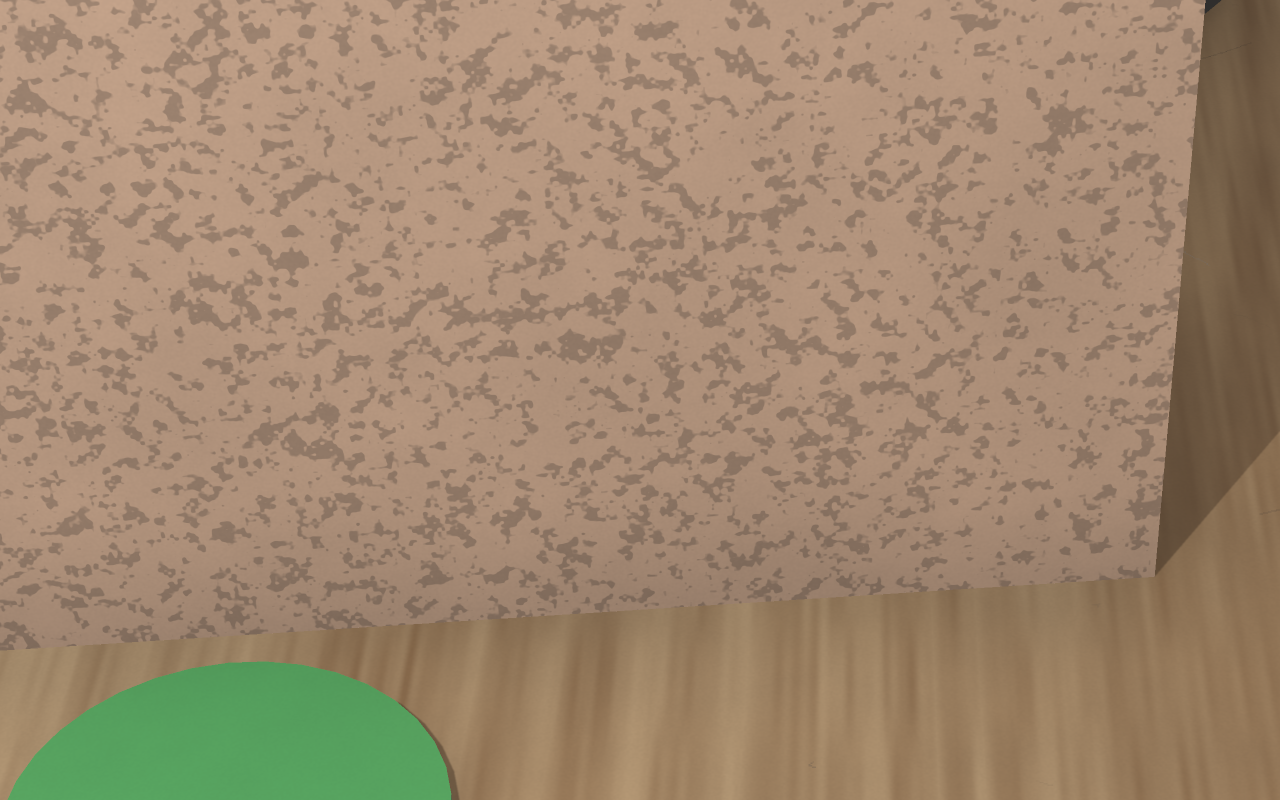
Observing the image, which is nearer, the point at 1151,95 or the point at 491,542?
the point at 1151,95

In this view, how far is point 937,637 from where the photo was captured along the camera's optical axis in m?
0.65

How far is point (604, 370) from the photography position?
0.62 meters

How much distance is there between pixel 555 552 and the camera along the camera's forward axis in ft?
2.13

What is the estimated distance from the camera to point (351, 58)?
0.57 metres

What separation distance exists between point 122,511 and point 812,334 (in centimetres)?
15.2

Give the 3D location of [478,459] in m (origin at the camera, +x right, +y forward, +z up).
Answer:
(-0.034, 0.633, -0.013)

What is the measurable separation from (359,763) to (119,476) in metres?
0.08

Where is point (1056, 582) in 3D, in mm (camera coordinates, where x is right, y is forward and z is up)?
(93, 662, -41)

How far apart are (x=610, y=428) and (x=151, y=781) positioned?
121mm

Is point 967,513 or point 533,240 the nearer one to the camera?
point 533,240

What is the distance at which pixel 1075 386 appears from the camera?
629 millimetres

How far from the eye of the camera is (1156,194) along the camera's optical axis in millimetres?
600

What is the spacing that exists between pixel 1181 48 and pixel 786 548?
14.4 centimetres

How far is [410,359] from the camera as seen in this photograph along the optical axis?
0.62m

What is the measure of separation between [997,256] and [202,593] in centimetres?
18.8

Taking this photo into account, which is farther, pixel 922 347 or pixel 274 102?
pixel 922 347

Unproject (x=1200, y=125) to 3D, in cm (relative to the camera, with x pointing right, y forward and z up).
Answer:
(15.2, 80.9, 7.5)

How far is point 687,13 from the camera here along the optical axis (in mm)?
569

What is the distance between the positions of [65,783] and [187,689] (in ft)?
0.12

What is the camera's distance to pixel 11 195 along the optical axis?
0.59m
